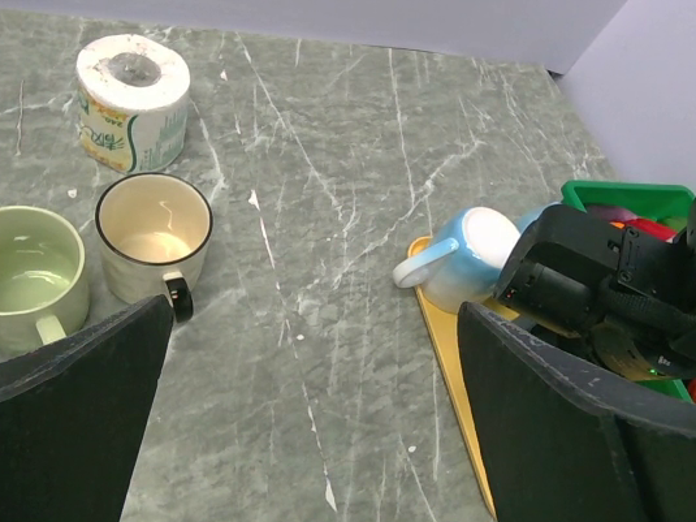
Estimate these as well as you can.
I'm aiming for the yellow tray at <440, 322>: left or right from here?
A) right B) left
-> A) right
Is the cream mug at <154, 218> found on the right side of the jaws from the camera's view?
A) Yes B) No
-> B) No
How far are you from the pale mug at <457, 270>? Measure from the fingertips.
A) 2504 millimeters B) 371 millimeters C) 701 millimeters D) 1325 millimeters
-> B) 371 millimeters
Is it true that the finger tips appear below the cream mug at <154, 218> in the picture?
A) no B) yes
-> B) yes
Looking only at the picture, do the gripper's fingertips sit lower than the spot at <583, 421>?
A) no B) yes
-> A) no
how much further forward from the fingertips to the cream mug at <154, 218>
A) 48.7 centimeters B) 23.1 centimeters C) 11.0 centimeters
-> B) 23.1 centimeters
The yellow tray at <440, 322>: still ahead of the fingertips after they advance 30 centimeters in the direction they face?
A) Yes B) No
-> B) No
